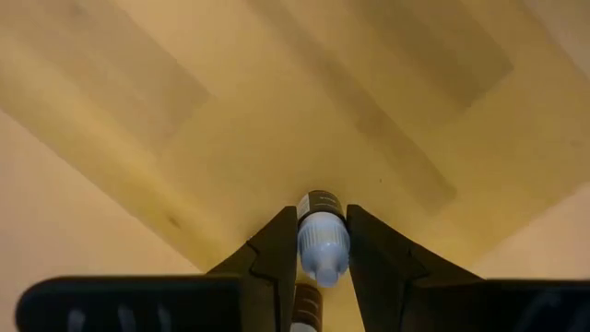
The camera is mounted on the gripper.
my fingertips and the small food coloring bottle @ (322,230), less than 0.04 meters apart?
Yep.

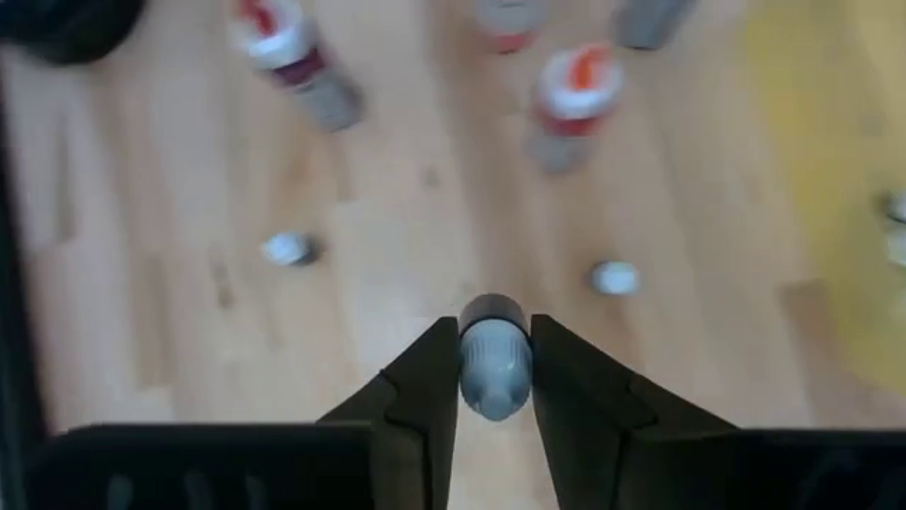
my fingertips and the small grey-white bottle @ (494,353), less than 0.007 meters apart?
Nope.

